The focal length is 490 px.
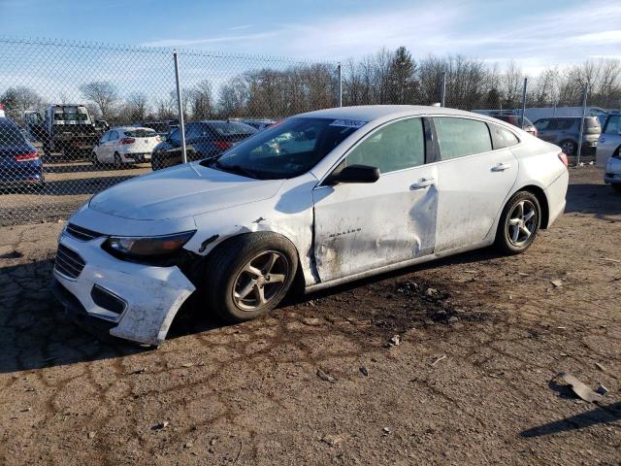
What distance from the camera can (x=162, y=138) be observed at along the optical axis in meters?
17.4

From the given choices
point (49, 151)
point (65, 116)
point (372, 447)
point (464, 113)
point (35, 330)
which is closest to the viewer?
point (372, 447)

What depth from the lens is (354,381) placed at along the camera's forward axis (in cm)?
301

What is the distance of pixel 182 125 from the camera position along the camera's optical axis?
24.4 feet

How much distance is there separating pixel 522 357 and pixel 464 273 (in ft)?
5.39

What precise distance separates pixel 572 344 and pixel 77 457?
3.15 metres

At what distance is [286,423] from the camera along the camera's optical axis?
262 centimetres

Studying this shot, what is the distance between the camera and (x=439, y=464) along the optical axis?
2.31 metres

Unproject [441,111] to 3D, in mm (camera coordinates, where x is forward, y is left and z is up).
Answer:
(4727, -1248, 1164)

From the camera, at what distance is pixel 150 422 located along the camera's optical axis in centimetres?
263

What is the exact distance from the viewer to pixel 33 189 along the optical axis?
11250 mm

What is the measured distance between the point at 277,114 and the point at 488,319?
322 inches

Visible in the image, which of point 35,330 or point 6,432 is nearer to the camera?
point 6,432

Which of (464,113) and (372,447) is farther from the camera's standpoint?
(464,113)

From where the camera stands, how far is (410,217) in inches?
167

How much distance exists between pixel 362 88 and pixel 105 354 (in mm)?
12031

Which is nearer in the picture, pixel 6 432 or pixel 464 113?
pixel 6 432

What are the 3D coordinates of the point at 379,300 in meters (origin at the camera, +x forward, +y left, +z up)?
(4.19, -0.59, -0.57)

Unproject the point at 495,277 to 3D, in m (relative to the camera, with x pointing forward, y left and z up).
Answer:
(4.74, -1.77, -0.42)

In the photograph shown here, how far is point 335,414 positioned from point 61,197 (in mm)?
9806

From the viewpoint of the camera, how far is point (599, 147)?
10711 millimetres

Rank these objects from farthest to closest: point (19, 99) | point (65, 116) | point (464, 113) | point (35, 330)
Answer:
point (65, 116)
point (19, 99)
point (464, 113)
point (35, 330)

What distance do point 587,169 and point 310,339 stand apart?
1306 cm
